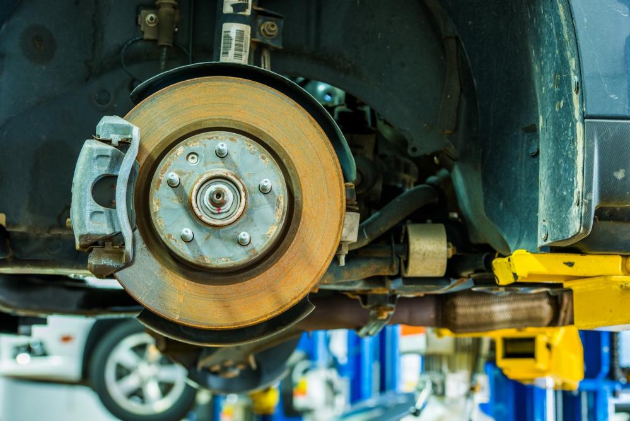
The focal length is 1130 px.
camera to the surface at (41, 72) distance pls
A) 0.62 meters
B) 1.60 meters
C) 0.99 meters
B)

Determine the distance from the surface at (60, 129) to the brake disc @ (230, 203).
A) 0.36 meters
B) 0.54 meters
A)

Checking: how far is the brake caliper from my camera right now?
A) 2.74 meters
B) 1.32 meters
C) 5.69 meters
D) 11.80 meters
B)

